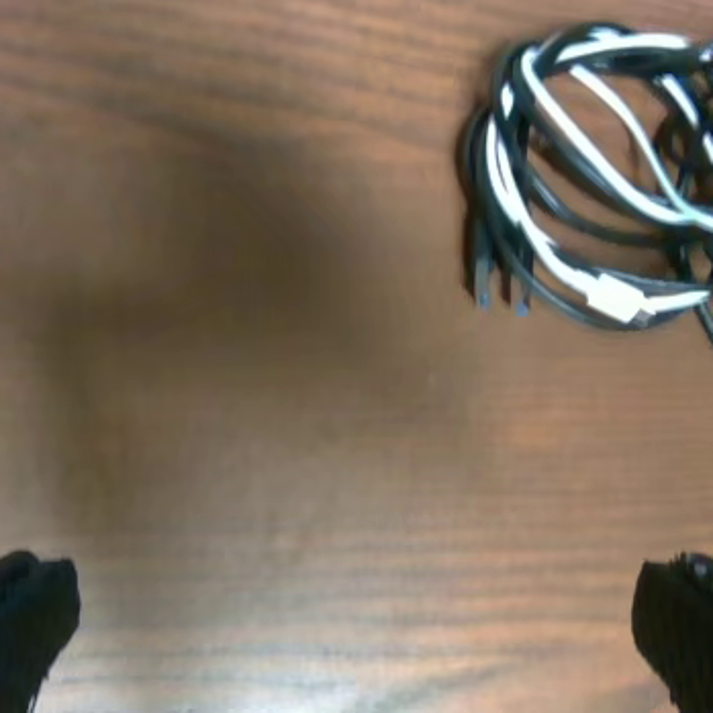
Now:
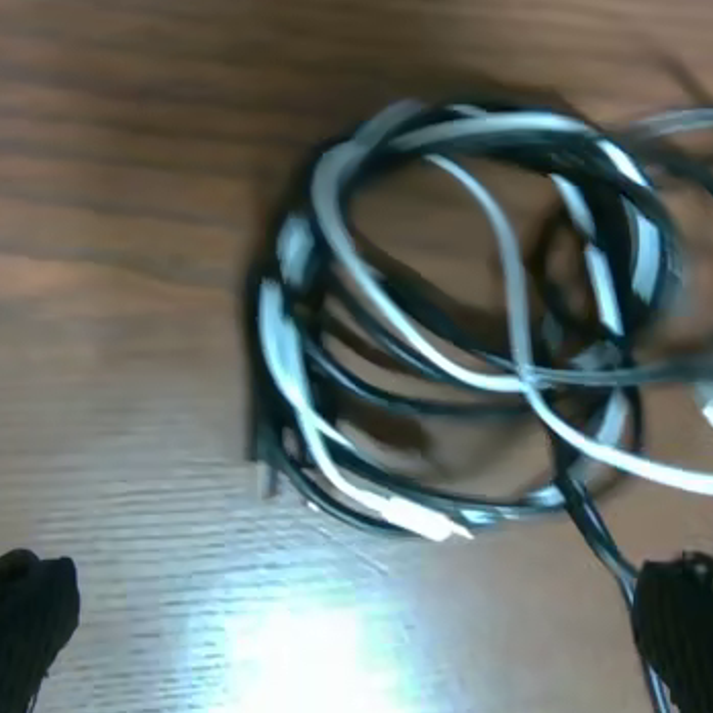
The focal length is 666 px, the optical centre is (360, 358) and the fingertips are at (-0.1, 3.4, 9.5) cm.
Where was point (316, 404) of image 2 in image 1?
[531, 218]
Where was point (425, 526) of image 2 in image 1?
[618, 306]
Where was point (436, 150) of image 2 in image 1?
[585, 62]
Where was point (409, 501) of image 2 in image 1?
[613, 278]
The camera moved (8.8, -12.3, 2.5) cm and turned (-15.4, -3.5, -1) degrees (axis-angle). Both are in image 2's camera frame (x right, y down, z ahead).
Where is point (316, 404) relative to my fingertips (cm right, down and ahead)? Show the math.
Match in image 1: (531, 218)
Lens distortion: small
With the camera's turn undone = (531, 218) rotated by (15.4, 3.5, 1) degrees = (600, 14)
Disparity in y = 14 - 404 = -390 px
Pixels from centre = 14 - 358 = -344 px
Depth = (focal length × move down - pixels from centre × move ahead) / disparity = (666 × (-12.3) - (-344) × 2.5) / (-390) = (-8191.8 - (-860)) / (-390) = -7331.8 / (-390) = 18.8 cm
Right of the camera = (x - centre x) × depth / focal length = (316 - 360) × 18.8 / 666 = -1.2 cm
Down from the camera = (y - centre y) × depth / focal length = (404 - 358) × 18.8 / 666 = 1.3 cm
From the fingertips = (right, down, depth) - fingertips = (-1.2, 1.3, 18.8) - (-0.1, 3.4, 9.5) = (-1.1, -2.1, 9.3) cm
Between the fingers? no
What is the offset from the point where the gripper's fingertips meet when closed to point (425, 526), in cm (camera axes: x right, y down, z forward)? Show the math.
Match in image 1: (618, 306)
Lens distortion: small
With the camera's turn undone = (618, 306) rotated by (15.4, 3.5, 1) degrees = (686, 119)
Disparity in y = 119 - 526 = -407 px
Pixels from centre = 119 - 358 = -239 px
Depth = (focal length × move down - pixels from centre × move ahead) / disparity = (666 × (-12.3) - (-239) × 2.5) / (-407) = (-8191.8 - (-597.5)) / (-407) = -7594.3 / (-407) = 18.7 cm
Right of the camera = (x - centre x) × depth / focal length = (425 - 360) × 18.7 / 666 = 1.8 cm
Down from the camera = (y - centre y) × depth / focal length = (526 - 358) × 18.7 / 666 = 4.7 cm
From the fingertips = (right, down, depth) - fingertips = (1.8, 4.7, 18.7) - (-0.1, 3.4, 9.5) = (1.9, 1.3, 9.2) cm
Between the fingers? no
